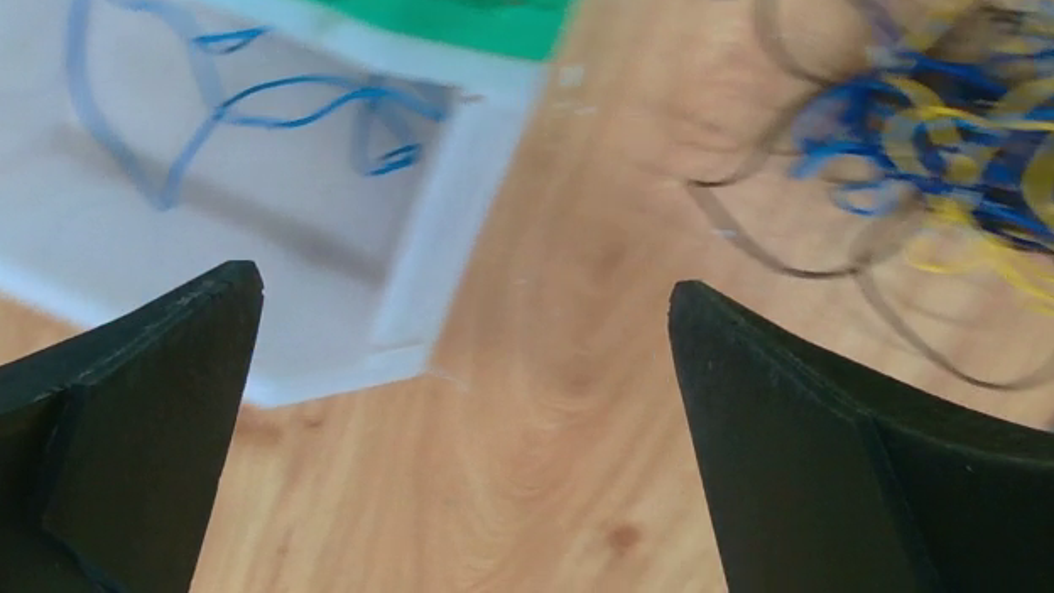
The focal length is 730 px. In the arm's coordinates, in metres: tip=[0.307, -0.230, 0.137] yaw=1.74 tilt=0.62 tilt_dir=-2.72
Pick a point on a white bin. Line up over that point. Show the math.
White bin: at (446, 222)
Spot straight below the gripper: (527, 157)
Gap right in the picture ≈ -0.022 m
Gap up in the picture ≈ -0.014 m
Picture right, in the arm's axes = (cos(yaw), sin(yaw)) = (cos(1.74), sin(1.74)) = (-0.168, 0.986)
Picture up, in the arm's axes = (-sin(yaw), cos(yaw)) = (-0.986, -0.168)
Move = gap right × picture right + gap up × picture up = -0.022 × (-0.168, 0.986) + (-0.014) × (-0.986, -0.168) = (0.018, -0.019) m
Target = tip + move = (0.307, -0.230) + (0.018, -0.019) = (0.325, -0.249) m
Distance to move = √(0.018² + (-0.019)²) = 0.026 m
Lined up already (within 0.02 m)? 0.026 ≥ 0.02, so no
